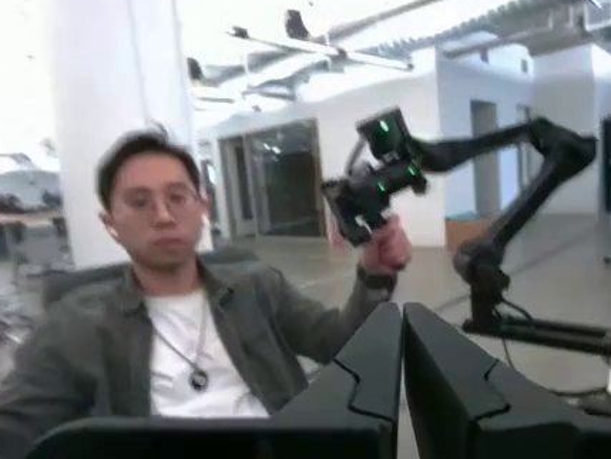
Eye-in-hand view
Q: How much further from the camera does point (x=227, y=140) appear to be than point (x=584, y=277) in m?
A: 2.29 m
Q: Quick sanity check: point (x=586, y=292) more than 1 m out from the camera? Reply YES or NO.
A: YES
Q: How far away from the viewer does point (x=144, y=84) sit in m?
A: 2.37 m
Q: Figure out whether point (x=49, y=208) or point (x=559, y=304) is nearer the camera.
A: point (x=559, y=304)
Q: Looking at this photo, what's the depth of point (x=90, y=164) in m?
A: 2.36 m
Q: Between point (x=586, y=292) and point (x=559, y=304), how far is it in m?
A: 0.30 m
